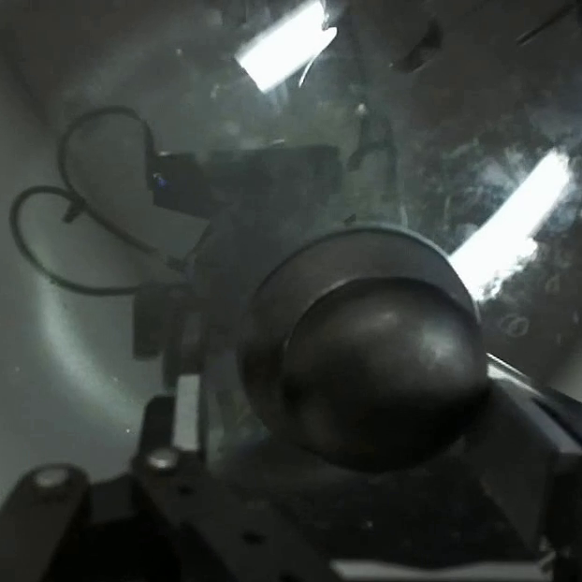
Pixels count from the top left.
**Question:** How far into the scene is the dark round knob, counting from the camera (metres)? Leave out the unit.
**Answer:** 0.149

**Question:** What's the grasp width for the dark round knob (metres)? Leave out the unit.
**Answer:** 0.046

